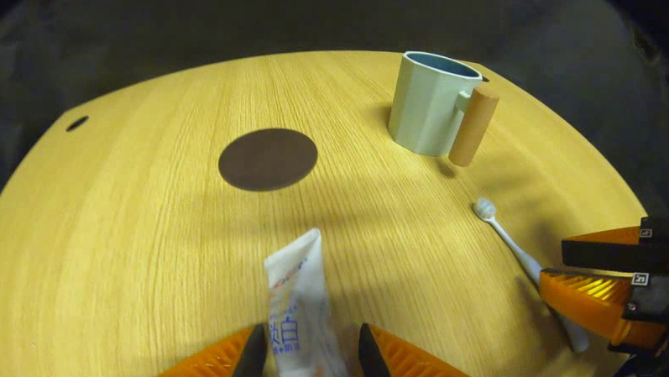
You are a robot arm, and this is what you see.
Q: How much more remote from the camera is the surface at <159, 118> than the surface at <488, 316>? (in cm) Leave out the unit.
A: 15.2
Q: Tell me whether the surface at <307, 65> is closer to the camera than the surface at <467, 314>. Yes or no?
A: No.
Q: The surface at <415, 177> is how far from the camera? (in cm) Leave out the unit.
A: 22.2
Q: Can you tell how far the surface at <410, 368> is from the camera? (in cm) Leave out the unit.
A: 8.4
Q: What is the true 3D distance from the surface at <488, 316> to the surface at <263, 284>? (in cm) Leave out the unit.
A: 14.6
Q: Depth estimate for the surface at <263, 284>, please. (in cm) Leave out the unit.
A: 14.4
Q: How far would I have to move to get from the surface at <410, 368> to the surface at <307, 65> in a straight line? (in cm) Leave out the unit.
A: 49.3
